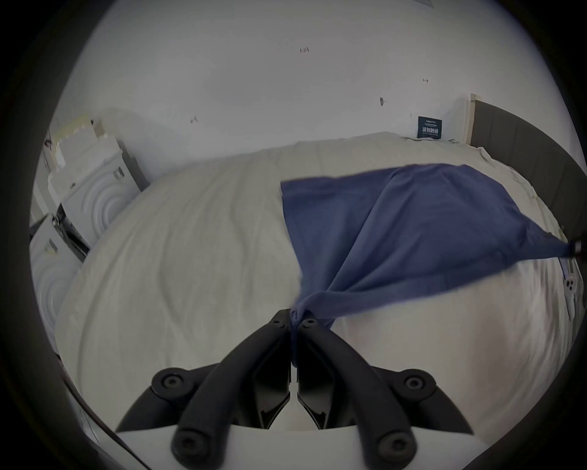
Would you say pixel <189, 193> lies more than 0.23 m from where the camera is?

Yes.

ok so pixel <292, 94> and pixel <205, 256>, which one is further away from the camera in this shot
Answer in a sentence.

Between pixel <292, 94> and pixel <205, 256>, the greater distance from the camera belongs to pixel <292, 94>.

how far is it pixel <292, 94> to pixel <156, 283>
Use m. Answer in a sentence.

The segment joining pixel <292, 94> and pixel <156, 283> has a length of 0.878 m.

